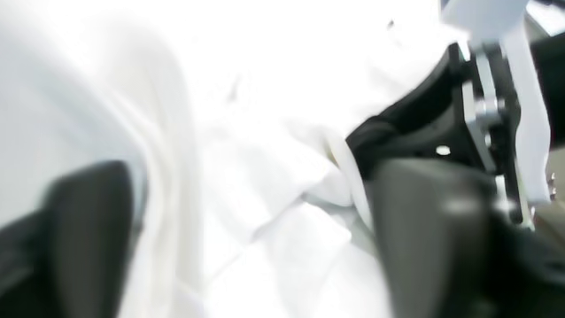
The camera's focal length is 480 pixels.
The surface at <383, 102> has a depth from the camera of 0.35 m.
The surface at <177, 88> has a depth from the camera of 0.27 m.
The surface at <81, 156> has a depth from the camera of 0.23 m.
The surface at <307, 151> has a depth from the camera of 0.28 m.
The surface at <39, 168> has a depth from the camera of 0.21 m.
